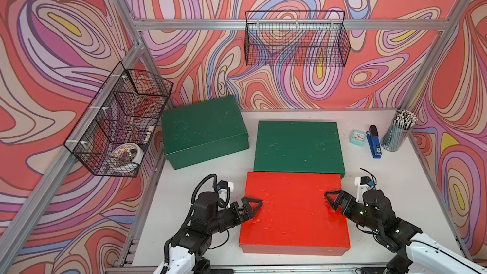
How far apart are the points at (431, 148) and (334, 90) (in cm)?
49.8
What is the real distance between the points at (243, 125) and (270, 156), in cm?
19.8
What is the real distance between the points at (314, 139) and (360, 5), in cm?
53.1
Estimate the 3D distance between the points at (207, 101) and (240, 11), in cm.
50.0
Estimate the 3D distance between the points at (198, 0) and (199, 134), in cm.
49.8
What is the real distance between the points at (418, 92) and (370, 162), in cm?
42.9
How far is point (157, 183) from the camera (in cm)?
98.8
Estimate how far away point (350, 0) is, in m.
0.875
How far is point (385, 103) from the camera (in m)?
1.252
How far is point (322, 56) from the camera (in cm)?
104.6
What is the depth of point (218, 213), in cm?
69.0
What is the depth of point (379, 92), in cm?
119.6
